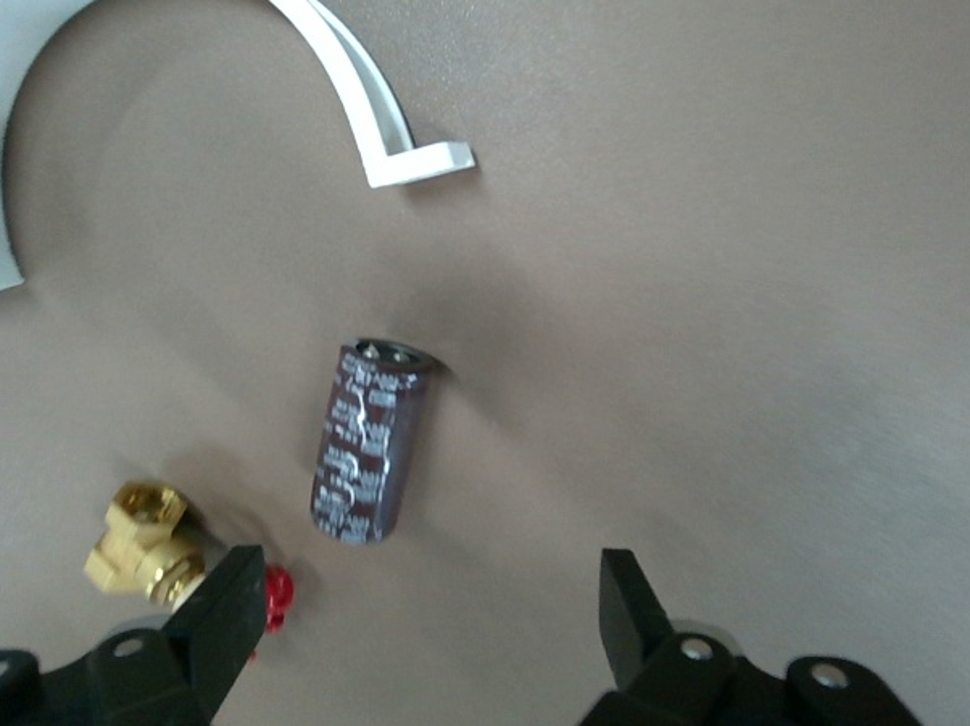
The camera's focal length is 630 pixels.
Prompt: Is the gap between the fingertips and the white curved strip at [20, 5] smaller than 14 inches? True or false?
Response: true

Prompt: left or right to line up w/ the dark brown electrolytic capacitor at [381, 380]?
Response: left

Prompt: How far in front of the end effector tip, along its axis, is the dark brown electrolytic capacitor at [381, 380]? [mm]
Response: approximately 26 millimetres

